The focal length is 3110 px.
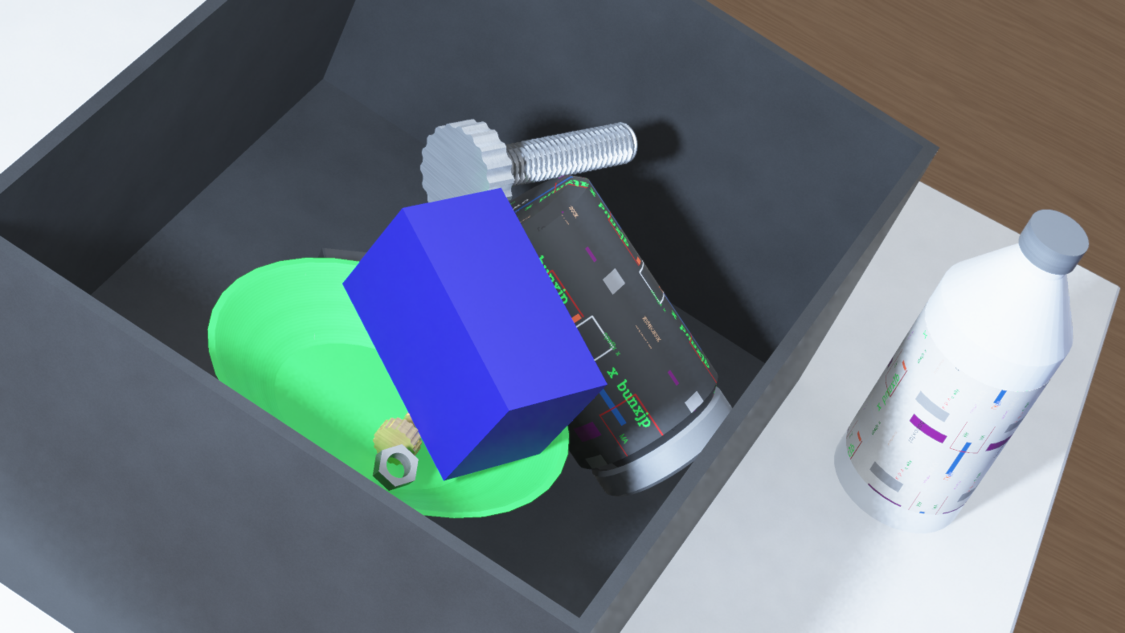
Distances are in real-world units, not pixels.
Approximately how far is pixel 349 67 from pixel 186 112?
205mm

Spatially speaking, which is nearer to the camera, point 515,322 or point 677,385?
point 515,322

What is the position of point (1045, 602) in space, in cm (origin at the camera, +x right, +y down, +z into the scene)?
(43.3, 25.7, 278.9)

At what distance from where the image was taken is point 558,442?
4.388ft

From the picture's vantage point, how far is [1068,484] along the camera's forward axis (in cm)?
291.2

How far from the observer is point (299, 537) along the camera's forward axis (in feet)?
4.037

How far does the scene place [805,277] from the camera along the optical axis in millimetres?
1555

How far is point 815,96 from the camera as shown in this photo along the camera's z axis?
1.496 metres

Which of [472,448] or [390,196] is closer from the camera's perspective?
[472,448]

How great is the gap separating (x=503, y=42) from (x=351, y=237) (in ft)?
0.409

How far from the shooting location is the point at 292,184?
156.1 centimetres

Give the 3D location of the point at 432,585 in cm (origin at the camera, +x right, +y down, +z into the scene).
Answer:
(-5.1, 10.5, 121.2)

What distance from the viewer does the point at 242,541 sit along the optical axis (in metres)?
1.246

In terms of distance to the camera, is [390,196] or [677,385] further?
[390,196]

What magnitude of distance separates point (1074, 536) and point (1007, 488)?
129.3cm

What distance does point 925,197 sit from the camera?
1.745m

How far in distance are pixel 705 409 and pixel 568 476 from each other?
89mm
